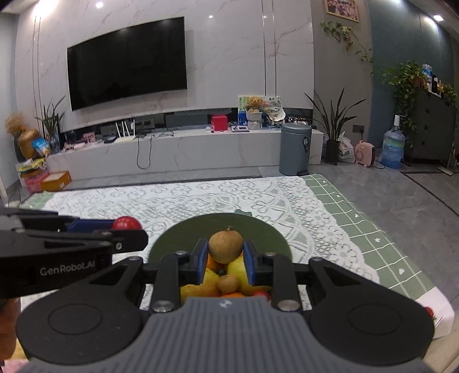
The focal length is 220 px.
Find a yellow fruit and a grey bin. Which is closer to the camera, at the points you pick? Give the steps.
Yellow fruit: at (225, 244), depth ~ 13.7 cm
Grey bin: at (295, 135), depth ~ 153.2 cm
Comparison: 13.7 < 153.2
Answer: yellow fruit
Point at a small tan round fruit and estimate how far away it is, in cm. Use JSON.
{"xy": [228, 283], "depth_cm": 26.1}
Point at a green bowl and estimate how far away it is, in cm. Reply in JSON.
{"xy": [182, 236], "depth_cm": 34.7}
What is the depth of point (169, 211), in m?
0.530
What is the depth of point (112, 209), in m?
0.545
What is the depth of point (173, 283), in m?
0.072
